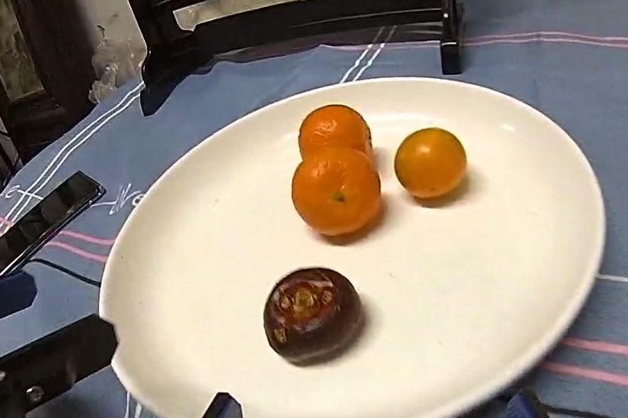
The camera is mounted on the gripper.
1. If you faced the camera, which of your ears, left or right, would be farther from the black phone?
left
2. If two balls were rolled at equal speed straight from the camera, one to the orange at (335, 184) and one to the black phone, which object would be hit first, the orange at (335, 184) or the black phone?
the orange
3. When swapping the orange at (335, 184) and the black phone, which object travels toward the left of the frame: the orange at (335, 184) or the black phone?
the orange
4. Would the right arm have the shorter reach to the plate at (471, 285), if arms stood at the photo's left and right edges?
yes
